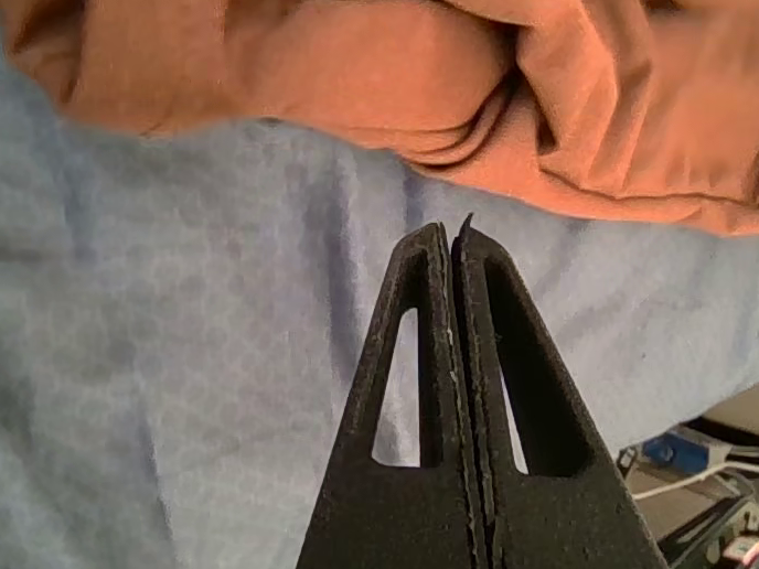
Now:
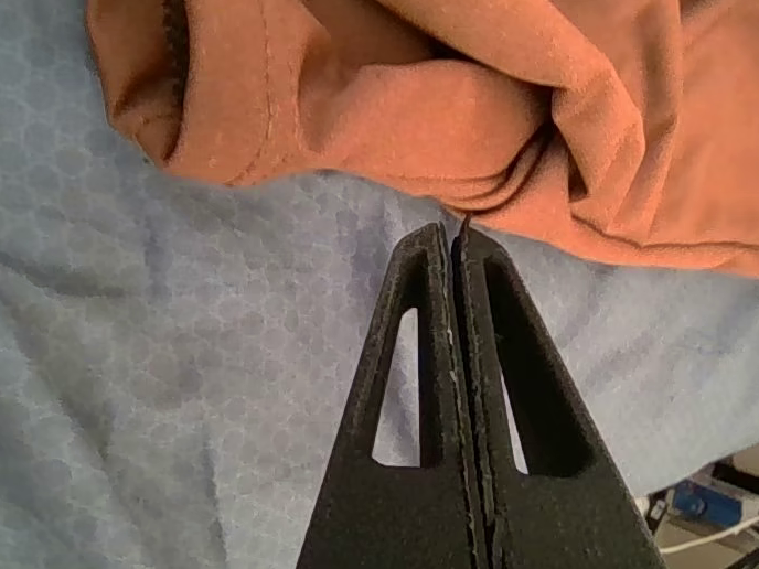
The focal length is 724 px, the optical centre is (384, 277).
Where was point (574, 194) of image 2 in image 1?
[542, 146]
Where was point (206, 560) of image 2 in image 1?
[149, 540]
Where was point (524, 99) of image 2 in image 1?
[488, 42]
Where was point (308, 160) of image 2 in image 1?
[238, 107]
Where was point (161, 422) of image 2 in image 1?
[91, 397]
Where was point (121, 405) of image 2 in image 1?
[43, 380]
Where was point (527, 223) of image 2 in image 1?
[494, 178]
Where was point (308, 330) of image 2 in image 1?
[256, 293]
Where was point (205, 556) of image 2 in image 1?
[148, 535]
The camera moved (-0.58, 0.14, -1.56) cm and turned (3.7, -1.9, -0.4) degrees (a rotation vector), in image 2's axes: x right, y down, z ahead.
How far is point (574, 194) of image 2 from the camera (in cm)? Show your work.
Same point in image 1: (542, 146)
Lens distortion: small
With the camera's turn undone = (542, 146) rotated by (-3.7, 1.9, 0.4) degrees = (566, 194)
Parallax in x = 566 − 574 = -8 px, too small to triangulate
Estimated depth ≈ 23.1 cm
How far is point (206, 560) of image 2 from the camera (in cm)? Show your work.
Same point in image 1: (149, 540)
Lens distortion: small
With the camera's turn undone = (149, 540) rotated by (-3.7, 1.9, 0.4) degrees = (168, 590)
Parallax in x = 168 − 206 = -38 px
Pixels from centre = 168 − 384 = -216 px
Depth = (focal length × move right − pixels from centre × move ahead) ÷ parallax = (724 × (-0.58) − (-216) × (-1.56)) ÷ (-38) = (-419.92 − 336.96) ÷ (-38) = -756.88 ÷ (-38) = 19.9 cm
